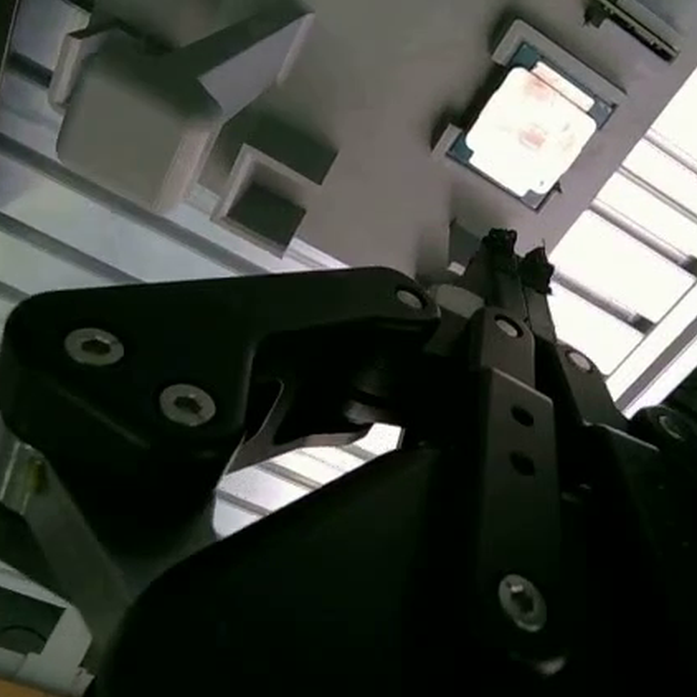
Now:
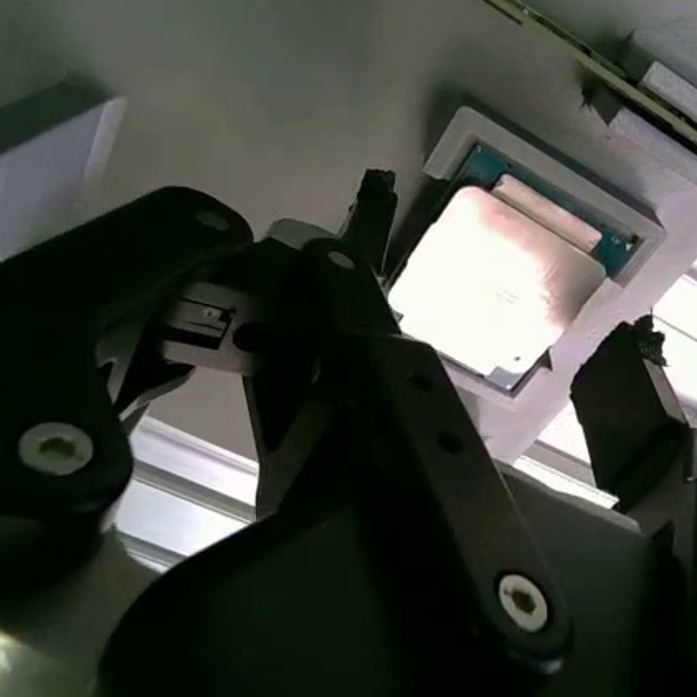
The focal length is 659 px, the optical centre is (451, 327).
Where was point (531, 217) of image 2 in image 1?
[553, 88]
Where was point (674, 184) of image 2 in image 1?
[638, 74]
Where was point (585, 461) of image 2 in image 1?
[581, 279]
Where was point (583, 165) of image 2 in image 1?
[584, 61]
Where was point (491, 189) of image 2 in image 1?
[530, 70]
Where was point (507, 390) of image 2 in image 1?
[534, 209]
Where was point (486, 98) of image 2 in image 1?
[528, 17]
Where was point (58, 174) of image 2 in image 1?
[282, 52]
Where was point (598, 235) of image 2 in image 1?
[592, 101]
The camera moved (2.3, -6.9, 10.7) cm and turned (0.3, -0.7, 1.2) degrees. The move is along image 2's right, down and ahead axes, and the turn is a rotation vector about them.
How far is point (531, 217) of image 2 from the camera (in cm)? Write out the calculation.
In image 1: (553, 88)
Lens distortion: small
With the camera's turn undone = (553, 88) rotated by (-0.3, 0.7, -1.2) degrees = (556, 89)
Parallax in y = 89 − 217 = -128 px
Pixels from centre = 89 − 327 = -238 px
Depth = (focal length × move down − pixels from centre × move ahead) ÷ parallax = (659 × (-6.9) − (-238) × 10.7) ÷ (-128) = (-4547.1 − (-2546.6)) ÷ (-128) = -2000.5 ÷ (-128) = 15.6 cm
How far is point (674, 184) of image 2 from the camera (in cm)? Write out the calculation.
In image 1: (638, 74)
Lens distortion: small
With the camera's turn undone = (638, 74) rotated by (-0.3, 0.7, -1.2) degrees = (641, 73)
Parallax in y = 73 − 184 = -111 px
Pixels from centre = 73 − 327 = -254 px
Depth = (focal length × move down − pixels from centre × move ahead) ÷ parallax = (659 × (-6.9) − (-254) × 10.7) ÷ (-111) = (-4547.1 − (-2717.8)) ÷ (-111) = -1829.3 ÷ (-111) = 16.5 cm
